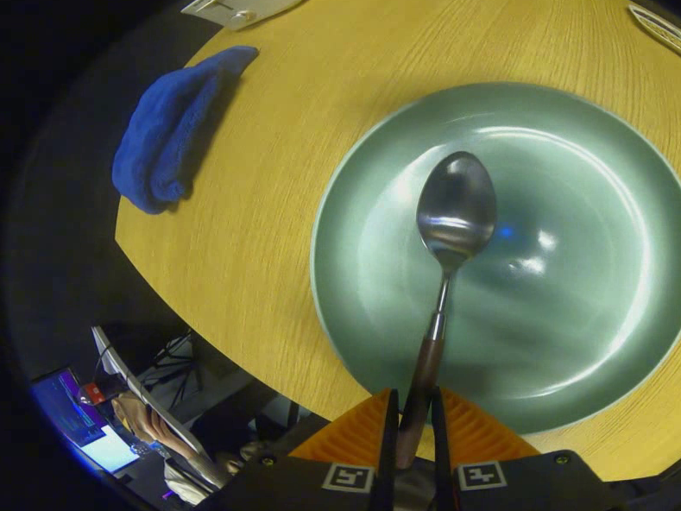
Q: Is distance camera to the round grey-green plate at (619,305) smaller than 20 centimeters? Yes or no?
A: yes
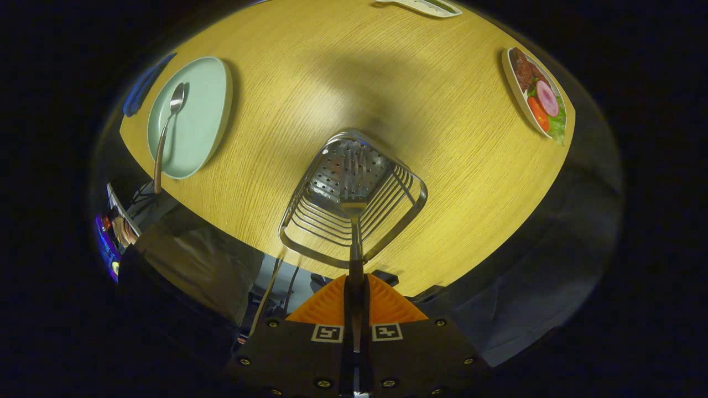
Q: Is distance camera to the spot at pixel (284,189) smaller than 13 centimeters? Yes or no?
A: no
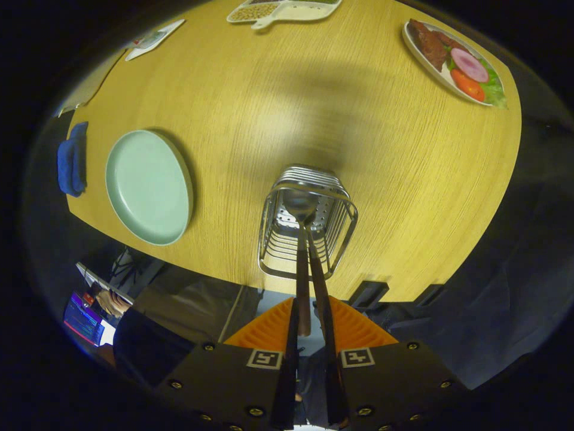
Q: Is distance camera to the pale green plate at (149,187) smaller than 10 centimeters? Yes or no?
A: no
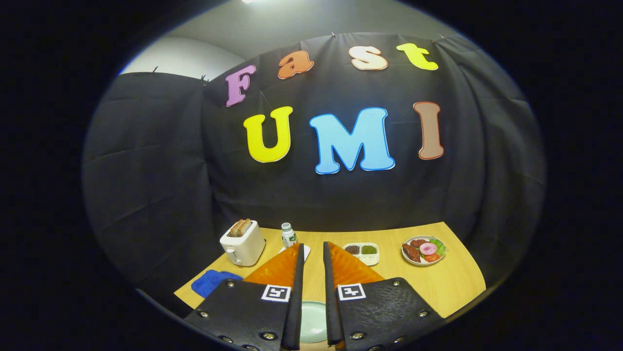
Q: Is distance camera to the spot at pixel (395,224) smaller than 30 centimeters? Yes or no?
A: no
